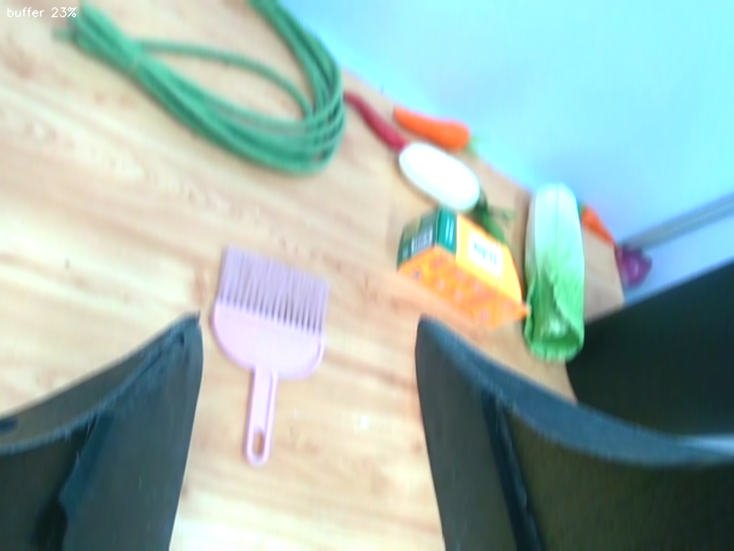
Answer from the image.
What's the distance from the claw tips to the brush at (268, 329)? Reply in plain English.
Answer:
The brush at (268, 329) is 356 millimeters away.
